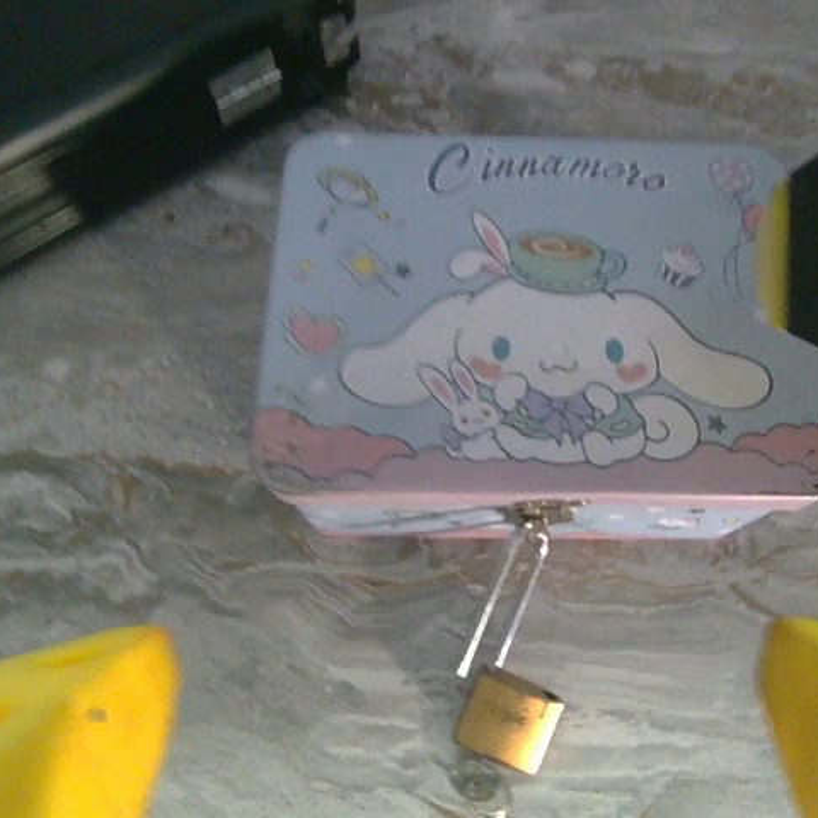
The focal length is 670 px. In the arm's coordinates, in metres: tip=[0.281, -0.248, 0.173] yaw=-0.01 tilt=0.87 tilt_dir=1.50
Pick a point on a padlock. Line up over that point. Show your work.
Padlock: at (508, 720)
Where the gripper would land: (433, 689)
Error right in the picture ≈ 0.024 m
Error up in the picture ≈ -0.010 m
Picture right, in the arm's axes = (cos(yaw), sin(yaw)) = (cos(-0.01), sin(-0.01)) = (1.000, -0.010)
Picture up, in the arm's axes = (-sin(yaw), cos(yaw)) = (0.010, 1.000)
Move = error right × picture right + error up × picture up = 0.024 × (1.000, -0.010) + (-0.010) × (0.010, 1.000) = (0.024, -0.010) m
Goal = tip + move = (0.281, -0.248) + (0.024, -0.010) = (0.305, -0.258) m
Length of the move = √(0.024² + (-0.010)²) = 0.026 m
Already lined up (within 0.02 m)? 0.026 ≥ 0.02, so no
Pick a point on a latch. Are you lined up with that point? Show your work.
Latch: at (541, 510)
Where the gripper would land: (433, 689)
Error right in the picture ≈ 0.031 m
Error up in the picture ≈ 0.049 m
Picture right, in the arm's axes = (cos(yaw), sin(yaw)) = (cos(-0.01), sin(-0.01)) = (1.000, -0.010)
Picture up, in the arm's axes = (-sin(yaw), cos(yaw)) = (0.010, 1.000)
Move = error right × picture right + error up × picture up = 0.031 × (1.000, -0.010) + 0.049 × (0.010, 1.000) = (0.031, 0.049) m
Goal = tip + move = (0.281, -0.248) + (0.031, 0.049) = (0.312, -0.199) m
Length of the move = √(0.031² + 0.049²) = 0.058 m
Lined up (within 0.02 m)? 0.058 ≥ 0.02, so no
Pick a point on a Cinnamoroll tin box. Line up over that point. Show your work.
Cinnamoroll tin box: at (541, 324)
Where the gripper would land: (433, 689)
Error right in the picture ≈ 0.029 m
Error up in the picture ≈ 0.102 m
Picture right, in the arm's axes = (cos(yaw), sin(yaw)) = (cos(-0.01), sin(-0.01)) = (1.000, -0.010)
Picture up, in the arm's axes = (-sin(yaw), cos(yaw)) = (0.010, 1.000)
Move = error right × picture right + error up × picture up = 0.029 × (1.000, -0.010) + 0.102 × (0.010, 1.000) = (0.030, 0.102) m
Goal = tip + move = (0.281, -0.248) + (0.030, 0.102) = (0.311, -0.146) m
Length of the move = √(0.030² + 0.102²) = 0.106 m
Already lined up (within 0.02 m)? 0.106 ≥ 0.02, so no
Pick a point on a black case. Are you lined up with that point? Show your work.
Black case: at (72, 121)
Where the gripper would land: (433, 689)
Error right in the picture ≈ -0.142 m
Error up in the picture ≈ 0.197 m
Picture right, in the arm's axes = (cos(yaw), sin(yaw)) = (cos(-0.01), sin(-0.01)) = (1.000, -0.010)
Picture up, in the arm's axes = (-sin(yaw), cos(yaw)) = (0.010, 1.000)
Move = error right × picture right + error up × picture up = -0.142 × (1.000, -0.010) + 0.197 × (0.010, 1.000) = (-0.140, 0.198) m
Goal = tip + move = (0.281, -0.248) + (-0.140, 0.198) = (0.141, -0.050) m
Length of the move = √((-0.140)² + 0.198²) = 0.242 m
Lined up (within 0.02 m)? 0.242 ≥ 0.02, so no
